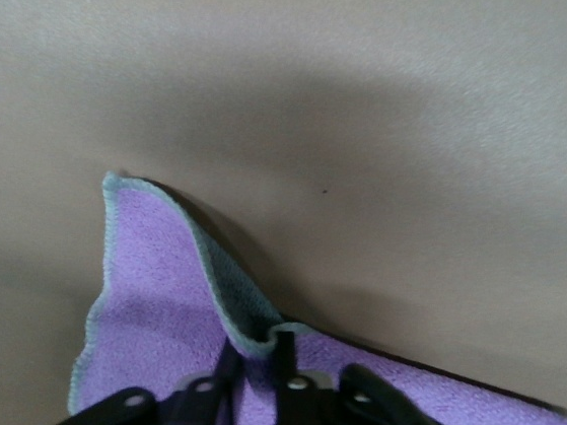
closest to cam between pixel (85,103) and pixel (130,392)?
pixel (130,392)
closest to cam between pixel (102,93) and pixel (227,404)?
pixel (227,404)
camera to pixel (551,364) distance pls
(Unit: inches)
5.7 inches
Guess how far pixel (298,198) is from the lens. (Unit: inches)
5.9 inches
